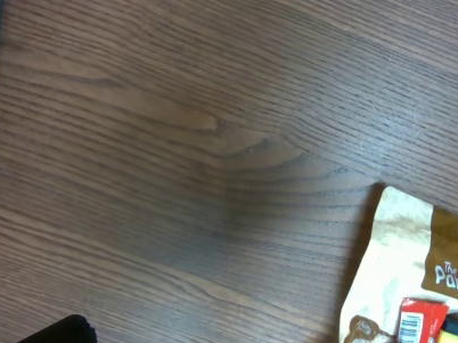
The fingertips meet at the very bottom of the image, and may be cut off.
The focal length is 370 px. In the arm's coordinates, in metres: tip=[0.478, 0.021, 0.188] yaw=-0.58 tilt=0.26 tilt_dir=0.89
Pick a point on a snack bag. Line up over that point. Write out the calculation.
Snack bag: pixel (442, 260)
Going straight down, the gripper lands at: (274, 201)
Offset right in the image: about 0.120 m
Offset up in the image: about -0.036 m
Image right, in the arm's axes = (cos(yaw), sin(yaw)) = (cos(-0.58), sin(-0.58)) = (0.836, -0.548)
Image up, in the arm's axes = (-sin(yaw), cos(yaw)) = (0.548, 0.836)
Move = offset right * image right + offset up * image up = 0.120 * (0.836, -0.548) + (-0.036) * (0.548, 0.836) = (0.081, -0.096) m
Goal = tip + move = (0.478, 0.021) + (0.081, -0.096) = (0.559, -0.075) m
Length of the move = sqrt(0.081^2 + (-0.096)^2) = 0.126 m
Lined up before moving (within 0.02 m)? 0.126 >= 0.02, so no
